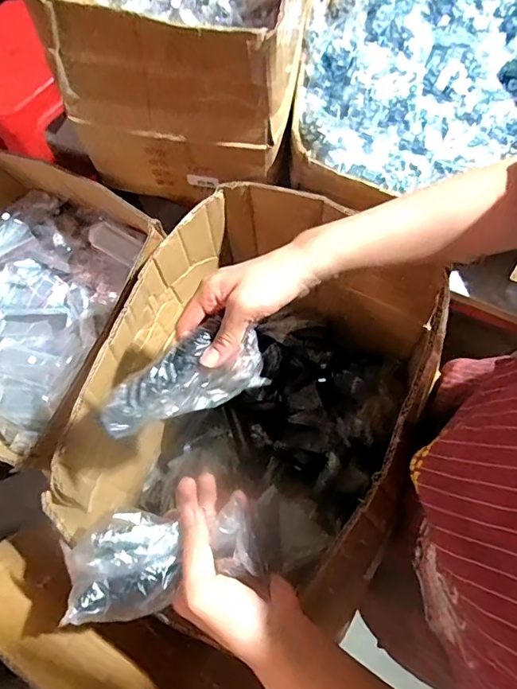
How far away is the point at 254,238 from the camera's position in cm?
62.9

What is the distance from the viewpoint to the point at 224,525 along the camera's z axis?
0.366 m

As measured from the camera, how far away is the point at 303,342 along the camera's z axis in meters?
0.720

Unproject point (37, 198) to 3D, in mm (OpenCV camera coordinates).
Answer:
(-334, -221, 703)

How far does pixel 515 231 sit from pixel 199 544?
365 mm

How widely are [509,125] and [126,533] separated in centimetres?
59.4

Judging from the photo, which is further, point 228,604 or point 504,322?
point 504,322

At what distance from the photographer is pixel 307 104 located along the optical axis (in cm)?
52.9

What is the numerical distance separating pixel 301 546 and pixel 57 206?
0.595m

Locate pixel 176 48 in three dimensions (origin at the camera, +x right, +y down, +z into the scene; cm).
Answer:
(-7.8, -27.9, 44.0)

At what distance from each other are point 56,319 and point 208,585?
49.5 centimetres

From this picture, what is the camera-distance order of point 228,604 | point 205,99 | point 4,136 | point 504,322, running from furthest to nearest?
point 4,136 > point 504,322 > point 205,99 > point 228,604

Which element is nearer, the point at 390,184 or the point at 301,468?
the point at 390,184

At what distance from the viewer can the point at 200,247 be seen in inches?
23.21

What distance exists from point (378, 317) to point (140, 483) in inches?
16.53

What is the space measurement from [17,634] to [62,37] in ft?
1.774

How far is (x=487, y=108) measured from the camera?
1.793 ft

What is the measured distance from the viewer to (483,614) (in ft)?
0.819

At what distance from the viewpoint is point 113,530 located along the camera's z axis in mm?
368

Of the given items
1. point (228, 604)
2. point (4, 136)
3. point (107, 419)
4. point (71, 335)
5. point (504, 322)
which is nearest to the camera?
point (228, 604)

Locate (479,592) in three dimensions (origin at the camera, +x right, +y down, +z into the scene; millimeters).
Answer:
(121, 136, 255)

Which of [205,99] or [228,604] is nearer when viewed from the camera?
[228,604]

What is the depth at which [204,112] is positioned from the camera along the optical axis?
0.492 meters
